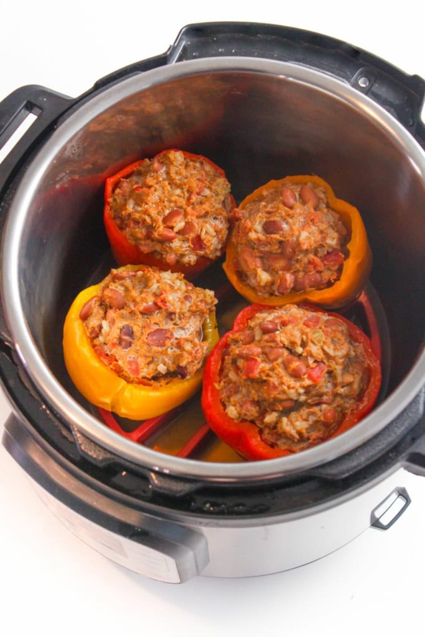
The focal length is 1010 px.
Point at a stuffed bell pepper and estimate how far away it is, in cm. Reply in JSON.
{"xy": [289, 380], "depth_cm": 47.3}
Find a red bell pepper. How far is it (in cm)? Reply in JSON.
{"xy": [248, 429], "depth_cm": 48.1}
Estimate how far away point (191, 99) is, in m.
0.520
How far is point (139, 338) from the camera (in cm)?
49.7
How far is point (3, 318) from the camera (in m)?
0.455
